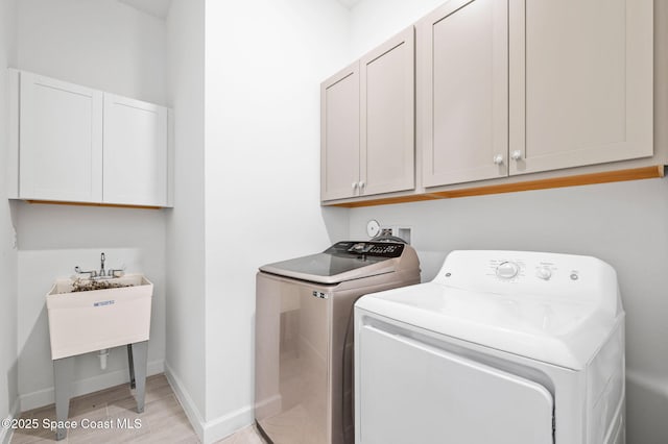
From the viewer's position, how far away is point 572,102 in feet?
3.35

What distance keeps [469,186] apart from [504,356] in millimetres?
807

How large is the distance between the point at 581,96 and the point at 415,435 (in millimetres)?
1213

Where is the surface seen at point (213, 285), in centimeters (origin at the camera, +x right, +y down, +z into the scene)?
(-67, 35, 167)

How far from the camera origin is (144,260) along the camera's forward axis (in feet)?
7.88

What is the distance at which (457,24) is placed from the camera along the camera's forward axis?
1.33 m

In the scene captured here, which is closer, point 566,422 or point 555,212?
point 566,422

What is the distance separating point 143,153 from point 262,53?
1.14 m

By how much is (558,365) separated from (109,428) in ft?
7.59

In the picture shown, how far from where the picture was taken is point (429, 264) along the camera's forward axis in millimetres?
1806

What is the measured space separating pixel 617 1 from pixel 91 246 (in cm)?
307

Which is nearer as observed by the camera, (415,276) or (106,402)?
(415,276)

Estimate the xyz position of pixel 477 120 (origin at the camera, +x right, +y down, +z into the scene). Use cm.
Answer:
(61, -43, 127)

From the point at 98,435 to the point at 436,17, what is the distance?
2860 millimetres

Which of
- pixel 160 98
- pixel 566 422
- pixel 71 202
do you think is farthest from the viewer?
pixel 160 98

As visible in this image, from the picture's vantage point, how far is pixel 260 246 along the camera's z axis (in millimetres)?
1851

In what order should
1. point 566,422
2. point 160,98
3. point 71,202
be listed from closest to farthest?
point 566,422 < point 71,202 < point 160,98

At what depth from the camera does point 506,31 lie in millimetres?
1172

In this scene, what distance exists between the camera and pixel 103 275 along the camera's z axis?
2.13 meters

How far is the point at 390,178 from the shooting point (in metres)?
1.64

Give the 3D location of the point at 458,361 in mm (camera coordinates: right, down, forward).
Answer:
(330, 369, 791)

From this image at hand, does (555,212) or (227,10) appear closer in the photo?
(555,212)

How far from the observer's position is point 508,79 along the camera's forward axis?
1175 mm
